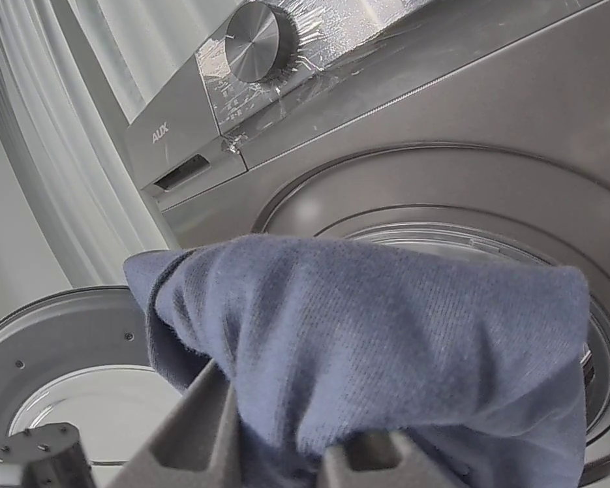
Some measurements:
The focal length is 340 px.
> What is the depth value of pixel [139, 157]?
38.9 centimetres from the camera.
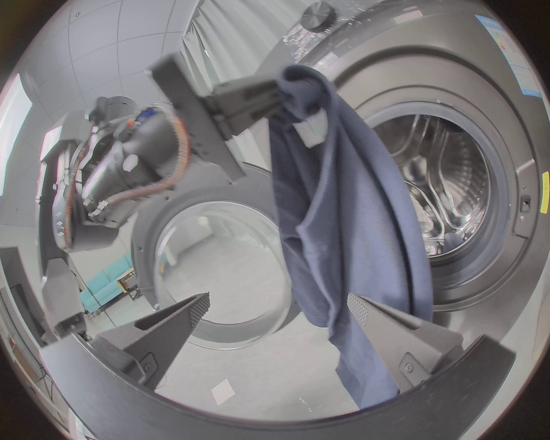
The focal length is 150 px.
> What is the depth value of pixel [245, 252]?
29.2 centimetres from the camera.
